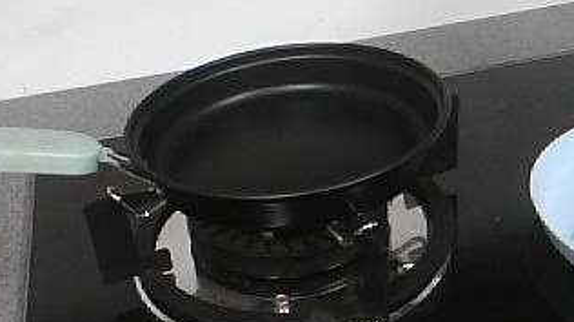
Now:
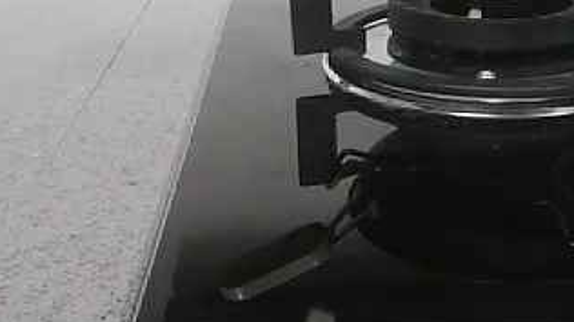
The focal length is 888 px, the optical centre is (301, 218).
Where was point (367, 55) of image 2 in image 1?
[174, 271]
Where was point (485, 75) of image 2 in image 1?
[281, 302]
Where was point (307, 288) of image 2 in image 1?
out of view
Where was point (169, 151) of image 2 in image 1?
out of view
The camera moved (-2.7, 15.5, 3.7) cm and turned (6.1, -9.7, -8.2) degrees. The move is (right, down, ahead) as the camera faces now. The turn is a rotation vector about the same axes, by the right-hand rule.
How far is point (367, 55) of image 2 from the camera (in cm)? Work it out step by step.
Same point in image 1: (174, 271)
Lens distortion: small
With the camera's turn undone = (174, 271) rotated by (-6.1, 9.7, 8.2) degrees = (311, 358)
Parallax in y = 358 - 55 = 303 px
Pixels from centre = 358 - 218 = 140 px
Depth = (focal length * move down - pixels from centre * move ahead) / parallax = (888 * 15.5 - 140 * 3.7) / 303 = (13764 - 518) / 303 = 13246 / 303 = 43.7 cm
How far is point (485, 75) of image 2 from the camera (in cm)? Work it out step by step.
Same point in image 1: (281, 302)
Lens distortion: small
With the camera's turn undone = (281, 302) rotated by (-6.1, 9.7, 8.2) degrees = (414, 407)
Parallax in y = 407 - 75 = 332 px
Pixels from centre = 407 - 218 = 189 px
Depth = (focal length * move down - pixels from centre * move ahead) / parallax = (888 * 15.5 - 189 * 3.7) / 332 = (13764 - 699.3) / 332 = 13064.7 / 332 = 39.4 cm
